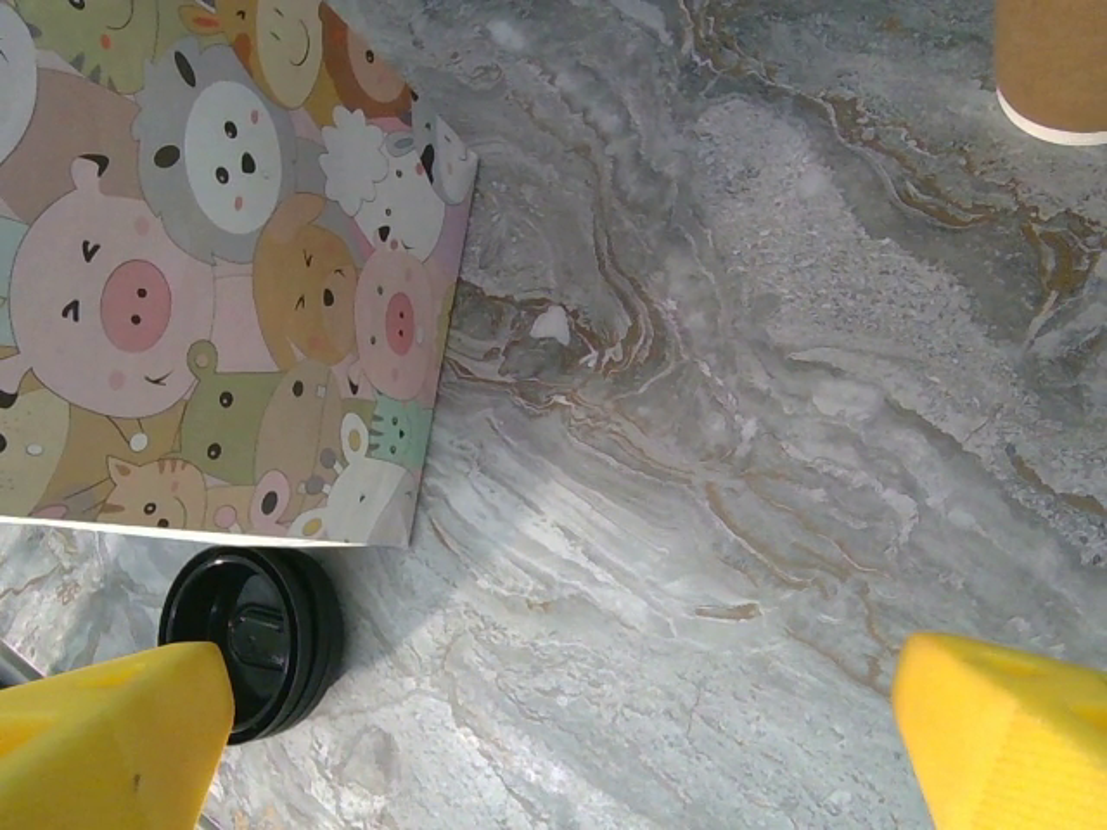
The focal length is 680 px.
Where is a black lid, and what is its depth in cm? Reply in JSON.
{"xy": [263, 604], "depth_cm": 32.6}
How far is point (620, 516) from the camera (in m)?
0.285
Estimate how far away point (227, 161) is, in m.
0.212
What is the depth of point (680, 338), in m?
0.290
